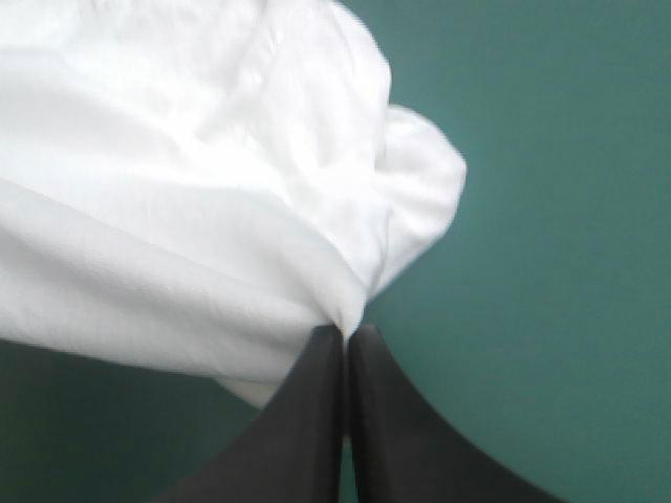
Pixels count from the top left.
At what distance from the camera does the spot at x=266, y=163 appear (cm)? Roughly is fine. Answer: 20 cm.
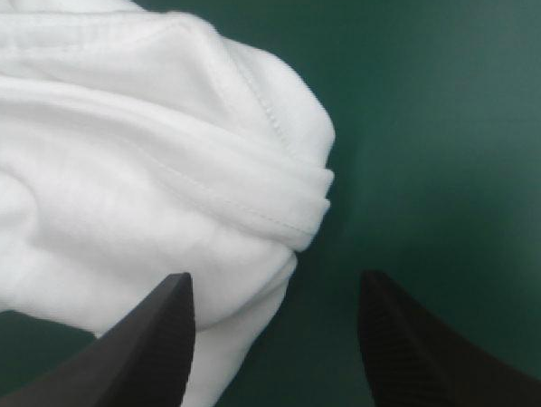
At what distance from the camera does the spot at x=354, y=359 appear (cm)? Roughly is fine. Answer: 16 cm.
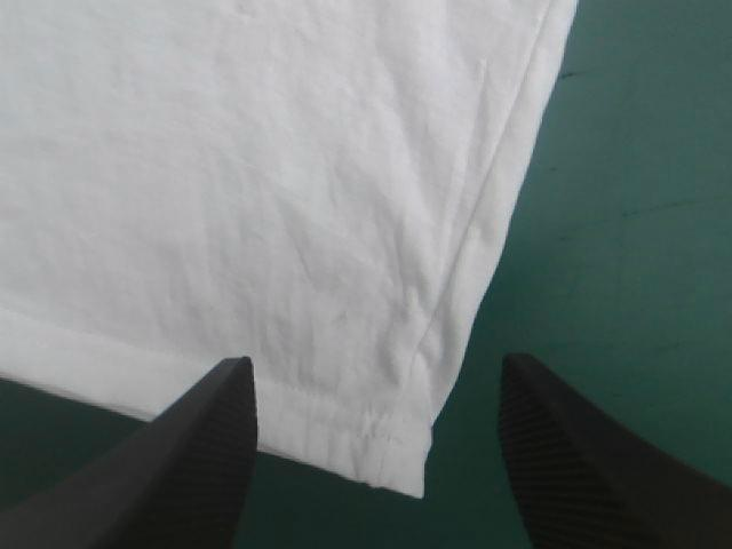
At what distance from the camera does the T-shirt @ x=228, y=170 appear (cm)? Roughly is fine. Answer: 17 cm.
